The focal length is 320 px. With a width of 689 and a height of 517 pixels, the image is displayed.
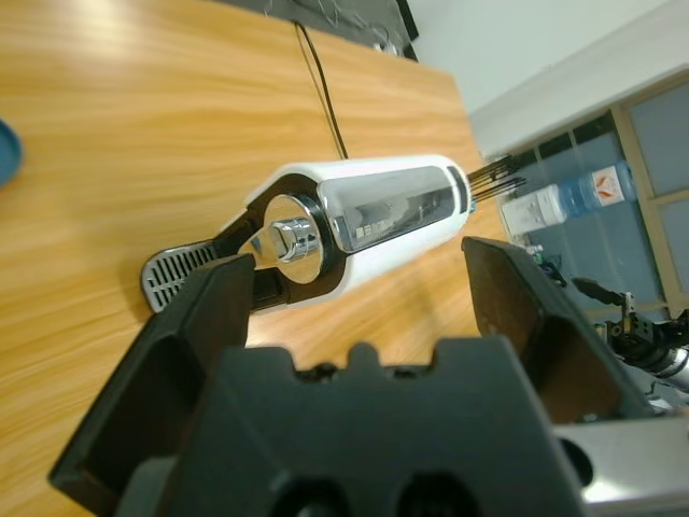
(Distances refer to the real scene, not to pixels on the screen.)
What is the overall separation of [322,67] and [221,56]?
18.9 cm

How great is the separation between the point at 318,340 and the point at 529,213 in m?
2.11

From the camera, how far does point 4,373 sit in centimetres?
23.1

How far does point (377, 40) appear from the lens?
2.10 meters

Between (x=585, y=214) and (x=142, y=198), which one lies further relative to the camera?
(x=585, y=214)

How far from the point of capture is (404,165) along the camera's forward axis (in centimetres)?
26.8

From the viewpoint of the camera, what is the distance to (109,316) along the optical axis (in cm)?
28.5

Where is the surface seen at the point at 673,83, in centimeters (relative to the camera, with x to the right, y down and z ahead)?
(179.5, -109.2, 169.2)

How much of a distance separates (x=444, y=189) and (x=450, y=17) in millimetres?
2675

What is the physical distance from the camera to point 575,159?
2106mm

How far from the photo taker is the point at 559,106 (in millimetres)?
2009

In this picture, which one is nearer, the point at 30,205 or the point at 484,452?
the point at 484,452

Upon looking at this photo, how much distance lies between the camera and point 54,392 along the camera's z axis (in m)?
0.25

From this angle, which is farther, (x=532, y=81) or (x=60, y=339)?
(x=532, y=81)

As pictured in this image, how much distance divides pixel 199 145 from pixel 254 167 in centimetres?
6.8

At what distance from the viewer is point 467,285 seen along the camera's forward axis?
2.458ft

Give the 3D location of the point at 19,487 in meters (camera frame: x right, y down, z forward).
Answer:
(-0.246, 0.154, 0.223)
